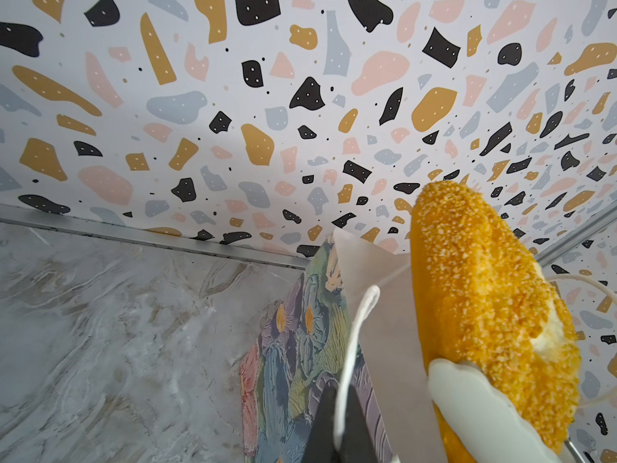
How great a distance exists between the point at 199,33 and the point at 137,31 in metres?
0.055

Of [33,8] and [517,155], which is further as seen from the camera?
[517,155]

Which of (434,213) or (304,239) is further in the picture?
(304,239)

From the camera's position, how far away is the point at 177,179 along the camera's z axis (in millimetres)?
416

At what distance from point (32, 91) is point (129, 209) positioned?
16.0 cm

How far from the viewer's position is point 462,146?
44.2 centimetres

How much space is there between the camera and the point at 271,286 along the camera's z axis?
1.582 feet

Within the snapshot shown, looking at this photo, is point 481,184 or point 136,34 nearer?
point 136,34

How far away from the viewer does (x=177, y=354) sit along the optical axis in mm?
360

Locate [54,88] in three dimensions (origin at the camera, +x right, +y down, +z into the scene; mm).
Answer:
(-256, -136, 319)

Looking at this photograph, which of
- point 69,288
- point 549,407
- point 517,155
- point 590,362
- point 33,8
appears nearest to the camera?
point 549,407

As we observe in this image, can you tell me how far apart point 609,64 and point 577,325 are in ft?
1.937

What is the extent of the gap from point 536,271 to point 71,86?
1.427 ft

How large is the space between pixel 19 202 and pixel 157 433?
338 millimetres

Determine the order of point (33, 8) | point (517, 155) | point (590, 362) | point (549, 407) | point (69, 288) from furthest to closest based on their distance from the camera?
point (590, 362) → point (517, 155) → point (69, 288) → point (33, 8) → point (549, 407)

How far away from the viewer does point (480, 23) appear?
12.71 inches

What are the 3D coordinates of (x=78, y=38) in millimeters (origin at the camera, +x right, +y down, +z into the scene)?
(-212, -169, 293)

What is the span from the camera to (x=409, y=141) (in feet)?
1.391

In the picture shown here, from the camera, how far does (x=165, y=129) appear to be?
0.364m

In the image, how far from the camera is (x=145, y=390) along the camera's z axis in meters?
0.323

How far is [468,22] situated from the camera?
32.0cm

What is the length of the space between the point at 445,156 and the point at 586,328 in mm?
617

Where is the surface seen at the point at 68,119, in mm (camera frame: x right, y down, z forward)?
(-262, -115, 342)
